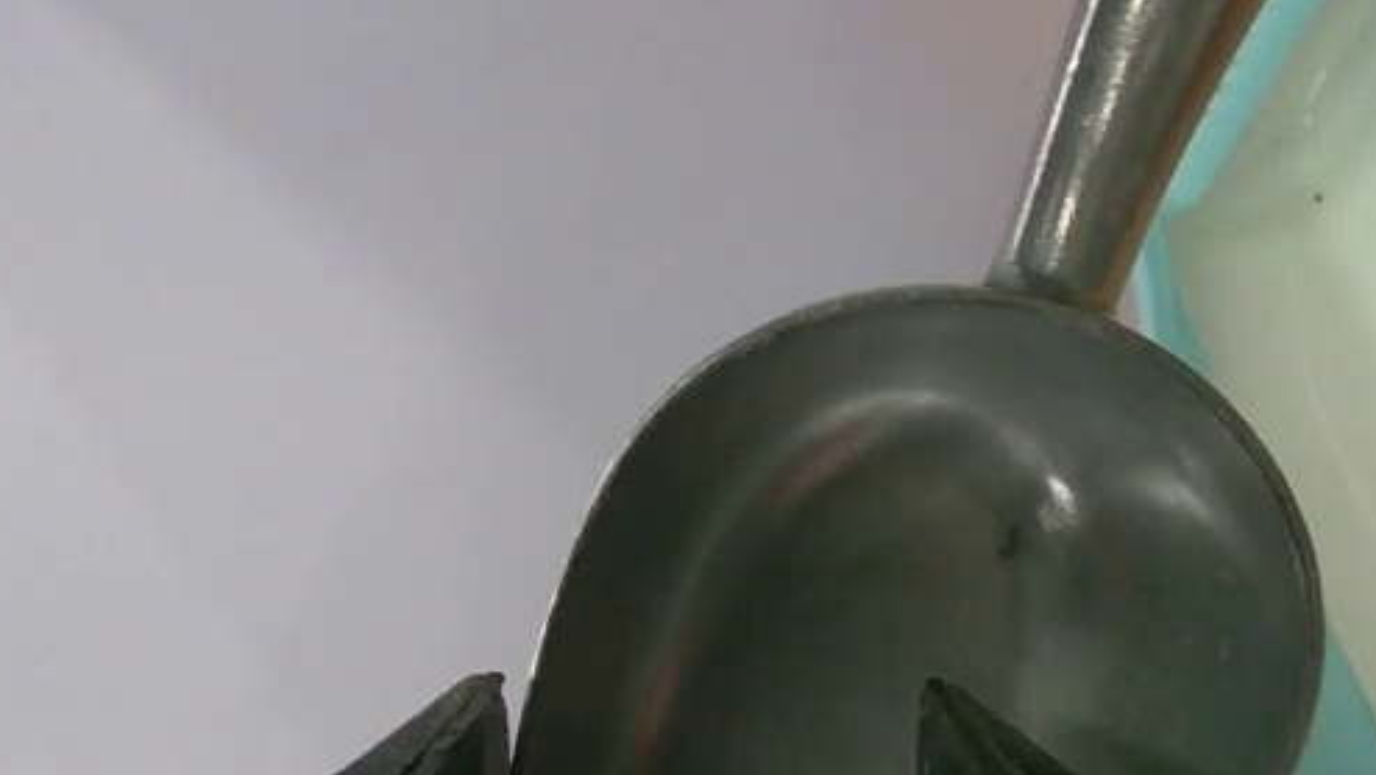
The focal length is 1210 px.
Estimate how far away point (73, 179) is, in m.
0.586
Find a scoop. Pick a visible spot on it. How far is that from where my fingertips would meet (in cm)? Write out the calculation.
Where the fingertips would meet: at (712, 708), depth ~ 14.9 cm
Scoop: at (942, 492), depth ~ 14.5 cm
Ahead = object depth - fingertip depth = 14.5 - 14.9 = -0.4 cm
Right of the fingertips ~ 2.8 cm
Down from the fingertips ~ -2.6 cm
Distance = sqrt(ahead**2 + right**2 + down**2) = sqrt((-0.4)**2 + 2.8**2 + (-2.6)**2) = 3.8 cm
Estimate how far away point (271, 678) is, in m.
0.581
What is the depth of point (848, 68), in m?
0.679
